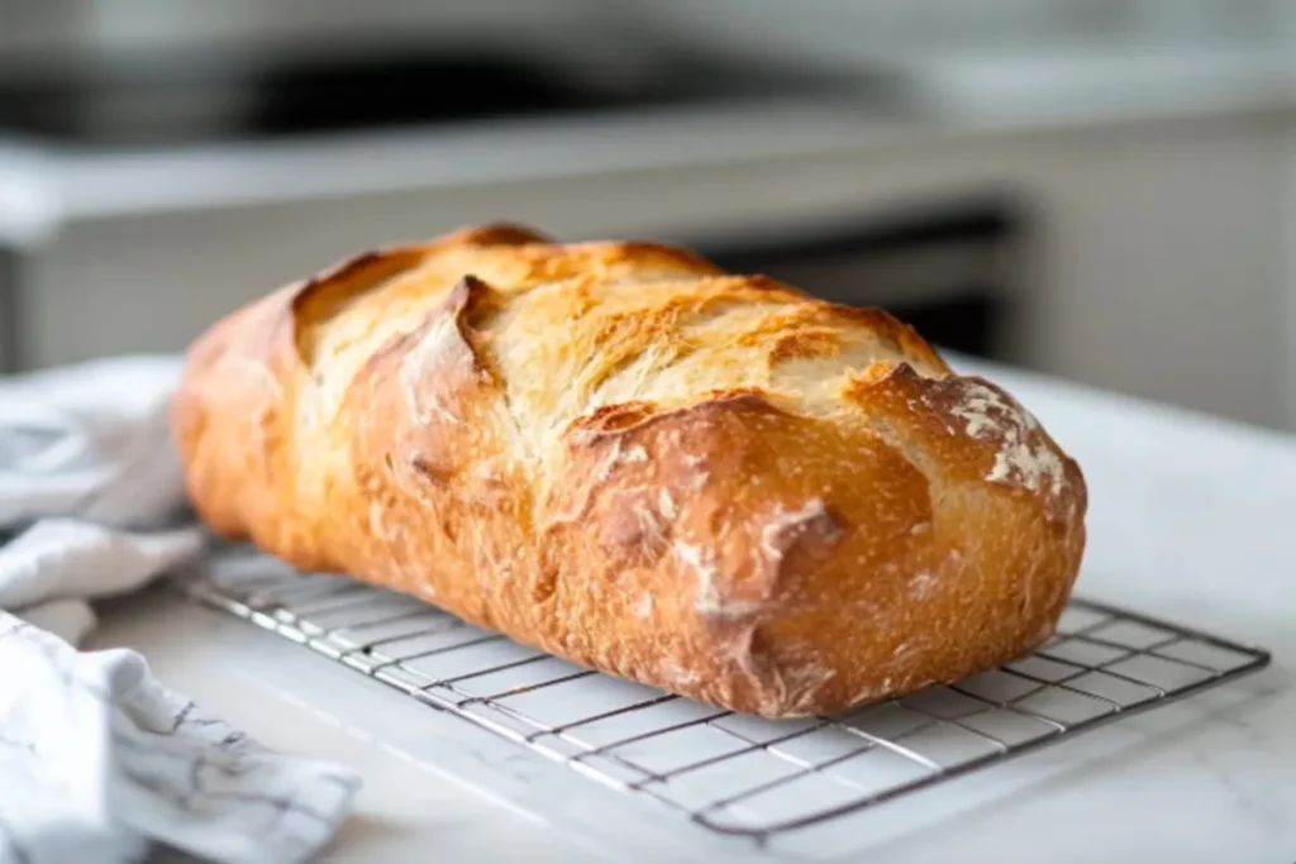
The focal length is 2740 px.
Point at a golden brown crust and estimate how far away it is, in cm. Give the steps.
Location: (641, 464)
Edge pixels: (186, 373), (1081, 554)
Size in pixels = sqrt((1081 - 186)**2 + (554 - 373)**2) = 913 px
Actual size ~ 23.7 cm
Depth = focal length * actual size / size in pixels = 2740 * 23.7 / 913 = 71.1 cm
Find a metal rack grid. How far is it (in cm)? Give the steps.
Location: (739, 746)
Edge pixels: (179, 583), (1267, 660)
Size in pixels = sqrt((1267 - 179)**2 + (660 - 583)**2) = 1091 px
Actual size ~ 28.1 cm
Depth = focal length * actual size / size in pixels = 2740 * 28.1 / 1091 = 70.6 cm
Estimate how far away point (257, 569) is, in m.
0.83
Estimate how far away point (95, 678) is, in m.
0.66
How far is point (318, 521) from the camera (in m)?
0.78
